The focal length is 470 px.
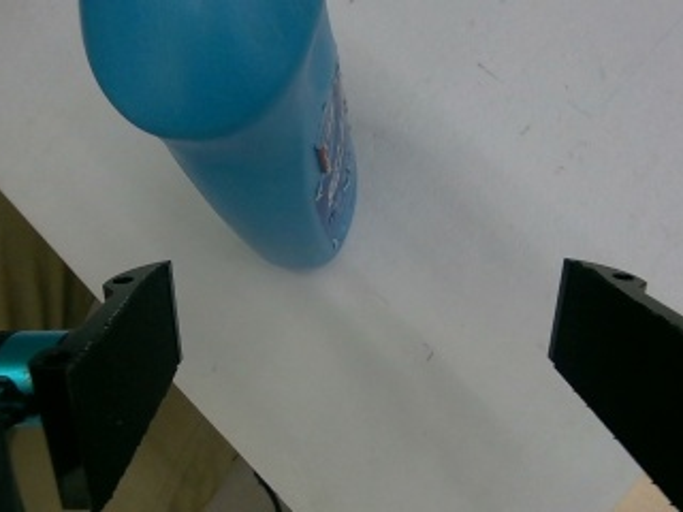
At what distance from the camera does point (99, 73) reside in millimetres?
91

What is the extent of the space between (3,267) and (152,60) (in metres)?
0.407

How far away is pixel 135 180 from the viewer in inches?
10.19

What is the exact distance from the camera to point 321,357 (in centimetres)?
23.6

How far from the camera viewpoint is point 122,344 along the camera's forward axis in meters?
0.075

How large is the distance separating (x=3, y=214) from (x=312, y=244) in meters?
0.354

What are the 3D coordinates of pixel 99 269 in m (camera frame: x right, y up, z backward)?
(-0.135, -0.008, -0.250)

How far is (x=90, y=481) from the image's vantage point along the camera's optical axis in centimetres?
6.3

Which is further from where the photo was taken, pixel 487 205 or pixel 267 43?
pixel 487 205

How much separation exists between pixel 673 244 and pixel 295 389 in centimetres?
20.2

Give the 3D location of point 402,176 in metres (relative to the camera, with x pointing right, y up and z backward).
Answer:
(0.032, 0.043, -0.252)

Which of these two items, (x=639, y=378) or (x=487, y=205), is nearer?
(x=639, y=378)

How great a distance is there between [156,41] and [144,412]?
6.9 centimetres

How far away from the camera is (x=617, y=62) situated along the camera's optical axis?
258 millimetres

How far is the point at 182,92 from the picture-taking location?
0.289ft

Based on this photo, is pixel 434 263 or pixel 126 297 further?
pixel 434 263

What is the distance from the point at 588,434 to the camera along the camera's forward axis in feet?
0.737

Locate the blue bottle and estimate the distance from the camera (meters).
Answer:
(259, 118), 0.094 meters
